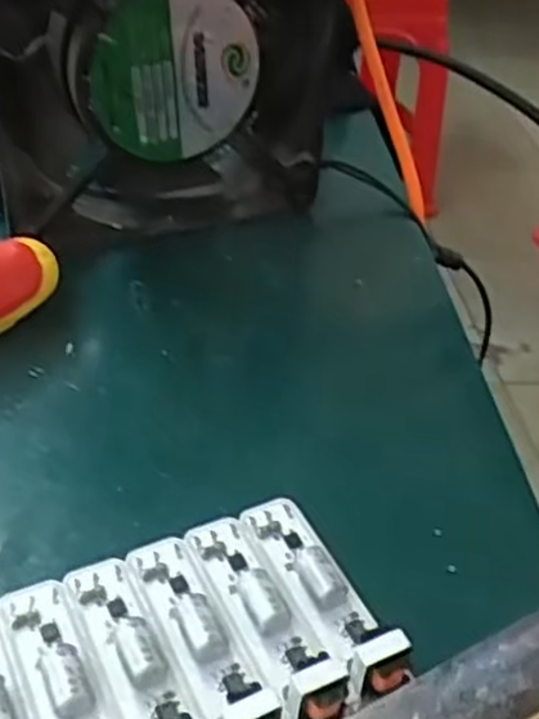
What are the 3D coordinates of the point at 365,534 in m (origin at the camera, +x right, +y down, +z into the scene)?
(0.024, 0.044, 0.219)

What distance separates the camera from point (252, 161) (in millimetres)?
324

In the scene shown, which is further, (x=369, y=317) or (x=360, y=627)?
(x=369, y=317)

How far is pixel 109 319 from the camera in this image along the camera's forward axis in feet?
0.916

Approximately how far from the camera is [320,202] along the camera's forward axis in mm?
344

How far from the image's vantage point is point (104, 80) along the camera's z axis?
277 millimetres

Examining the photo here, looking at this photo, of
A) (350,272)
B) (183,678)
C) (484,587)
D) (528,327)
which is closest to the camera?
(183,678)

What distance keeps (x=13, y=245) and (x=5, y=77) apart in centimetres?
7.3

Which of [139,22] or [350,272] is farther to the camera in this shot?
[350,272]

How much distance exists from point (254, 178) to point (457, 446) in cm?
13.9

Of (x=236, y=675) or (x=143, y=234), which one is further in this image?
(x=143, y=234)

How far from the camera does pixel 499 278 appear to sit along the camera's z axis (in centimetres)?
158.7

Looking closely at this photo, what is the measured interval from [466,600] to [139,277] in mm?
156

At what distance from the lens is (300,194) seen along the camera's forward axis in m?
0.338

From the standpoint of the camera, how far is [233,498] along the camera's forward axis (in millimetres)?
223

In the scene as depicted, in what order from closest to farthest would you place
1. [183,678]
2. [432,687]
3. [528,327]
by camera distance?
[432,687] < [183,678] < [528,327]

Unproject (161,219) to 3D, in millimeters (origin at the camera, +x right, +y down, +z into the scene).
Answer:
(-41, -54, 329)

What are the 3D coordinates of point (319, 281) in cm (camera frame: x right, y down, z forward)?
(1.8, -2.9, 31.4)

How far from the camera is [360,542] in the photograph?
0.711 feet

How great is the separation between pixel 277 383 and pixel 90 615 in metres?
0.097

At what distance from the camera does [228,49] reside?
0.288 metres

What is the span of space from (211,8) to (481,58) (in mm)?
2499
